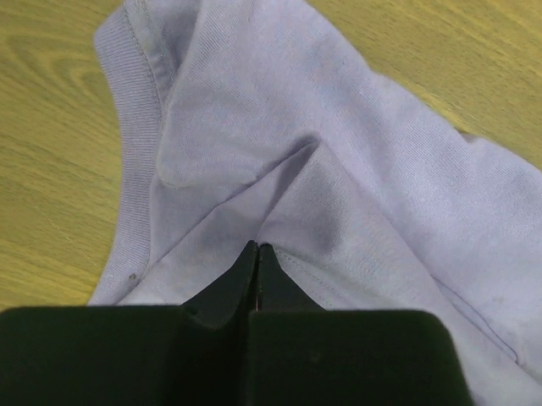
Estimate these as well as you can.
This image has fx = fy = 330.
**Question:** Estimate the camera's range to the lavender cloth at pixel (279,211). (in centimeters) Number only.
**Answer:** 14.8

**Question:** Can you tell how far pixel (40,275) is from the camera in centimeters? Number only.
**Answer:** 16.4

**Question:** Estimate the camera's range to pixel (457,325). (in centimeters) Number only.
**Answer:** 16.9

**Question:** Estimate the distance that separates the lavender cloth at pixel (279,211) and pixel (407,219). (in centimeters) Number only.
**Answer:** 6.3

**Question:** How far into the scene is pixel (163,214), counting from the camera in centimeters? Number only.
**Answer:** 15.4

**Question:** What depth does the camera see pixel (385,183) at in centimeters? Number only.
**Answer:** 15.3

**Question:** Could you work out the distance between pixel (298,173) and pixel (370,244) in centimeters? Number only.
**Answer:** 4.5

